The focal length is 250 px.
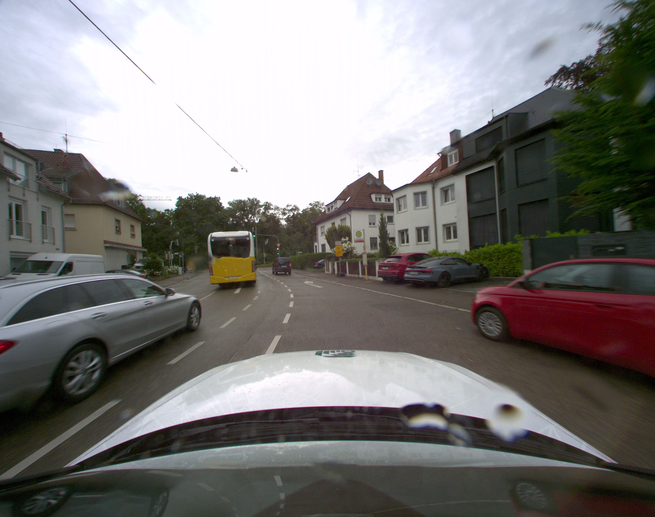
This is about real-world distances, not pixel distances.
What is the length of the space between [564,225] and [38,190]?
31.0 metres

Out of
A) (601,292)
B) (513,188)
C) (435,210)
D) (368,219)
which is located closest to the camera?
(601,292)

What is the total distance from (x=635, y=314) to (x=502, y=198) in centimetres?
1487

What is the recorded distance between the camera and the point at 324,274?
23.7 metres

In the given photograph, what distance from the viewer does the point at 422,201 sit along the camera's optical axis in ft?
87.0

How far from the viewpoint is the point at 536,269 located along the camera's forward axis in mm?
3959

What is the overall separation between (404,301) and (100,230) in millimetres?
29455

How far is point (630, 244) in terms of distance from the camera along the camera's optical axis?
18.7 ft

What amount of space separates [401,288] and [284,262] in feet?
52.2

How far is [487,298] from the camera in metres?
4.56

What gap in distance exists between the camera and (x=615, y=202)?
674 centimetres

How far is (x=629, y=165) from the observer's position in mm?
5931

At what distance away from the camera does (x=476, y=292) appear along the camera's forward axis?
16.2 feet

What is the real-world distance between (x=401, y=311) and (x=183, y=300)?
5.48 meters

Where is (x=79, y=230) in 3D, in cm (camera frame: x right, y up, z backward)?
(-2376, 245, -2309)

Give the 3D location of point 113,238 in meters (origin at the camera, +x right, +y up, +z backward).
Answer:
(-22.92, 1.87, -25.70)

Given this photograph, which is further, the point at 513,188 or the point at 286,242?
the point at 286,242

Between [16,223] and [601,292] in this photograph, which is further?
[16,223]

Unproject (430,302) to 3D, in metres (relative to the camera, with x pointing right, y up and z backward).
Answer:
(3.34, -1.50, -8.28)

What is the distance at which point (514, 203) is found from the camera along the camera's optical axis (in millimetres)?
13946

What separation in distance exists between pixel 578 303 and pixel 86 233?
33447 mm

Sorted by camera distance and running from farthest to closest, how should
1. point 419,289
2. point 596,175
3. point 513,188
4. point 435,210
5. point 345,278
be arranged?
point 435,210 > point 345,278 > point 513,188 > point 419,289 > point 596,175

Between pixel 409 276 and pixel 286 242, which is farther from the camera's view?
pixel 286 242
